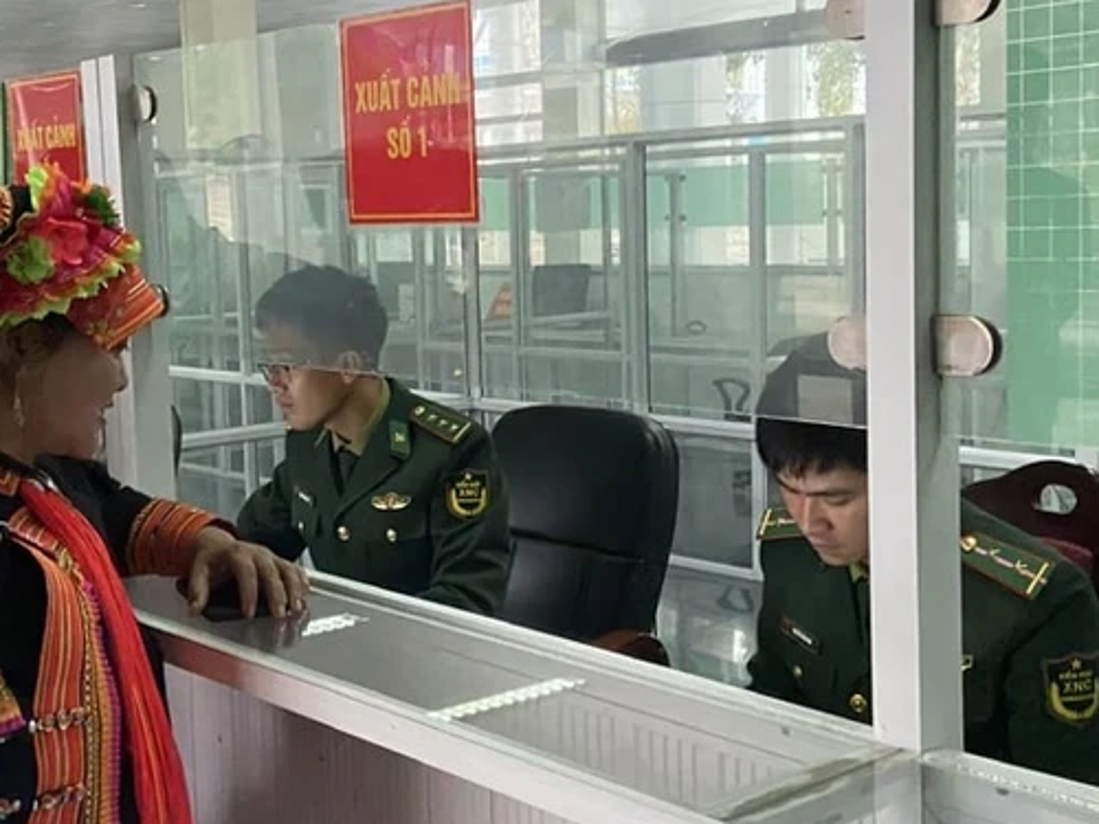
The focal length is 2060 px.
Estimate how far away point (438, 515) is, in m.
3.025
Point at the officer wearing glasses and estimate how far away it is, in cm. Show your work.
Pixel: (372, 455)
Opposite edges: (275, 284), (478, 614)
Apparent span = √((478 - 275)² + (614 - 284)²) = 387 px
Actual span ≈ 57.2 cm
Distance from the camera = focal length × actual span / apparent span = 2060 × 57.2 / 387 = 304.5 cm
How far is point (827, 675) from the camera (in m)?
2.402
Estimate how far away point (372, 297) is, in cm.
213.6
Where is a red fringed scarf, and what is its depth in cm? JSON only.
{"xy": [161, 816], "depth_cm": 190.0}
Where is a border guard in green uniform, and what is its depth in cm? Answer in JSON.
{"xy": [1003, 596], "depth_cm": 216.9}
